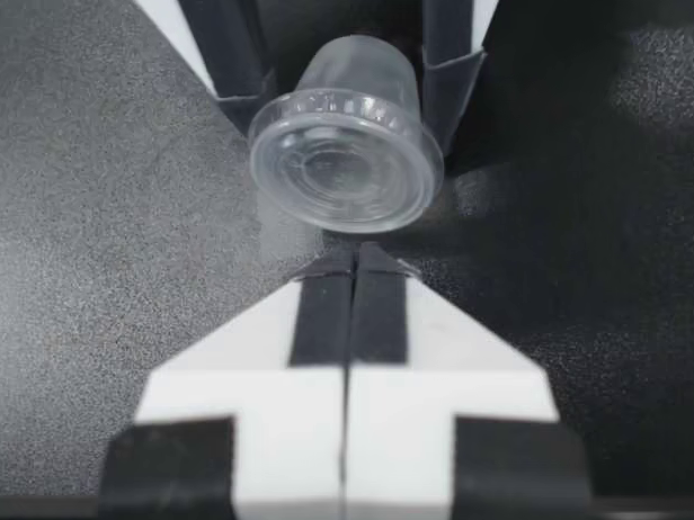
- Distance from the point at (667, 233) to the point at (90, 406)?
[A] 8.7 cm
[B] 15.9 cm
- [B] 15.9 cm
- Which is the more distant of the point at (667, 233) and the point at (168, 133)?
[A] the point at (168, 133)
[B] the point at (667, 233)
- [A] the point at (168, 133)
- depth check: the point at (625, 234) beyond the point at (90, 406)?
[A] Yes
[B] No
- [B] No
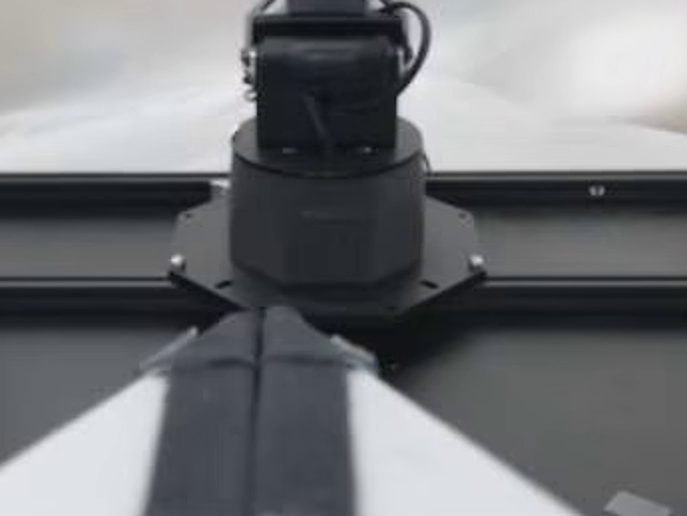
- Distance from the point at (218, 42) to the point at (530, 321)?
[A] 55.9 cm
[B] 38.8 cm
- [B] 38.8 cm
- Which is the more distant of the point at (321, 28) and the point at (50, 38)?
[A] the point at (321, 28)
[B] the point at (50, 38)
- [B] the point at (50, 38)
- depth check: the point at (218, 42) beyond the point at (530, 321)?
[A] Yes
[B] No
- [A] Yes
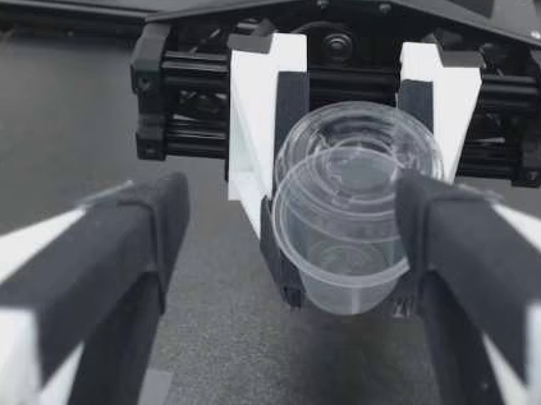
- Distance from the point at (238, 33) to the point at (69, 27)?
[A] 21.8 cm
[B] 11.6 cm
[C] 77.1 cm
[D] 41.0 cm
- [D] 41.0 cm
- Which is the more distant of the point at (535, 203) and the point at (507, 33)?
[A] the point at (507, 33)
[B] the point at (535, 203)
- [B] the point at (535, 203)
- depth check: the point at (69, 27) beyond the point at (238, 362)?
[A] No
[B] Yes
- [B] Yes
